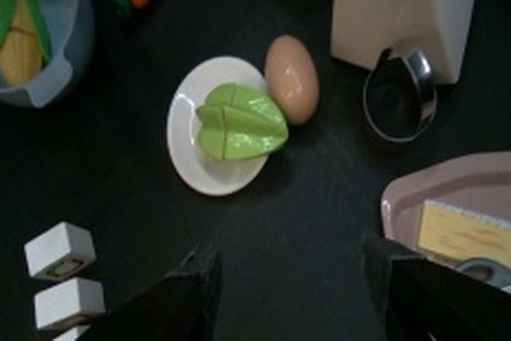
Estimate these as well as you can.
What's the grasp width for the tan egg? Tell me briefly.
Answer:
Best guess: 1.6 inches.
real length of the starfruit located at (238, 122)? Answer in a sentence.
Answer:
I'd say 2.6 inches.
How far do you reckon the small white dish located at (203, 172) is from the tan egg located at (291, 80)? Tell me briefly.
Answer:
Best guess: 3.7 inches.
